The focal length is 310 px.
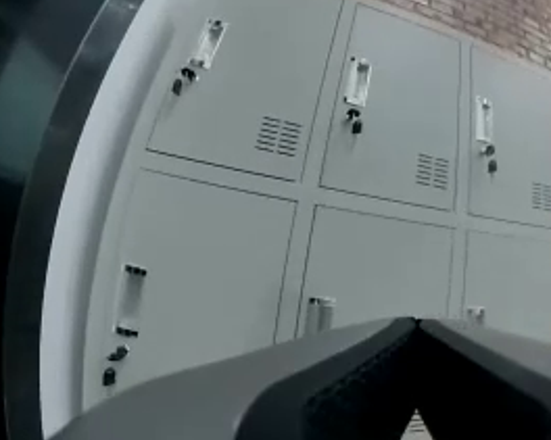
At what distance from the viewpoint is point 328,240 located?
490 mm

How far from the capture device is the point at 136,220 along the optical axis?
0.49 meters

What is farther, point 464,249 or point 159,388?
point 464,249

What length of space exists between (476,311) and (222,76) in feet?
1.99

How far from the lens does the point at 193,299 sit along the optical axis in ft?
1.57

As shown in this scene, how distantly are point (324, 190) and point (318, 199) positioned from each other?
0.02 metres

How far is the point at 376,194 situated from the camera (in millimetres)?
498

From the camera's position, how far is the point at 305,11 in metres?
0.54

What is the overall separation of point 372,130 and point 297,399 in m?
0.51

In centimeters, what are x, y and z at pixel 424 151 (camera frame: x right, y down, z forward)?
(25.9, -12.1, 50.4)

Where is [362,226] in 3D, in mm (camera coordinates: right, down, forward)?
(135, 12, 492)

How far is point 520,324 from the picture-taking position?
46.8cm

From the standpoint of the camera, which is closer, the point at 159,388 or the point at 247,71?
the point at 159,388

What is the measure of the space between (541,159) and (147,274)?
0.76 metres

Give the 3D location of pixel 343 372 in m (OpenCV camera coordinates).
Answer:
(0.015, 0.038, 0.076)

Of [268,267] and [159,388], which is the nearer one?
[159,388]

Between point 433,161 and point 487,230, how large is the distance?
169 millimetres

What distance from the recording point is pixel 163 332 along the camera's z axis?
1.554 feet

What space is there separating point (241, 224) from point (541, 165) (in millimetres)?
608

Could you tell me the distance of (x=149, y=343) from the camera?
1.554 feet

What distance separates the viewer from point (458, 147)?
1.647ft
